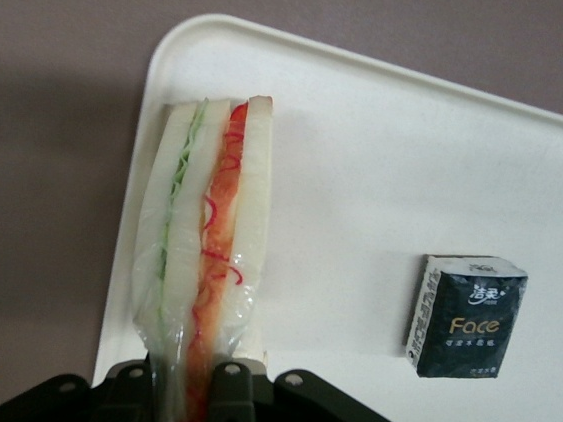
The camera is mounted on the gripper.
the small dark tissue packet longest dimension (inches): 3.1
nearer of the sandwich and the small dark tissue packet: sandwich
